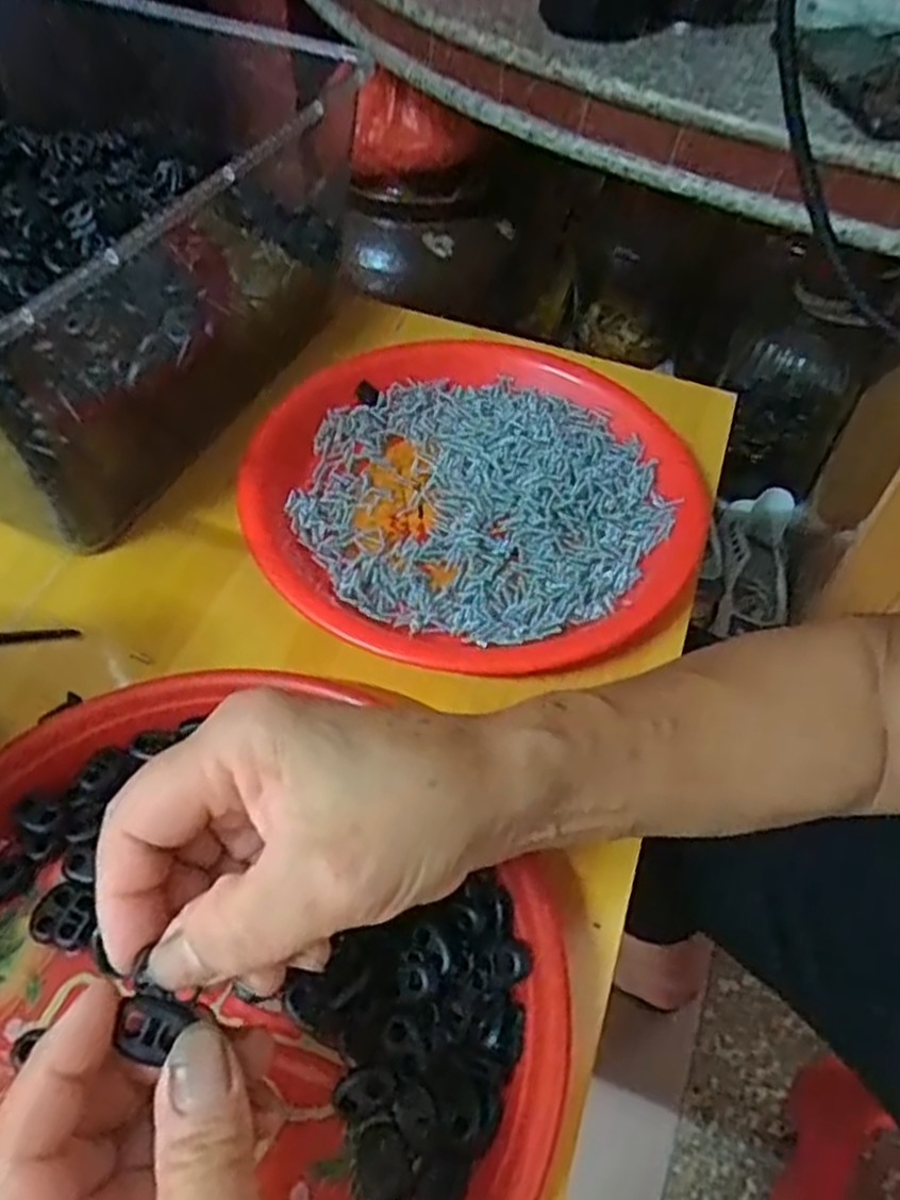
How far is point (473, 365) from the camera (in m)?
0.42
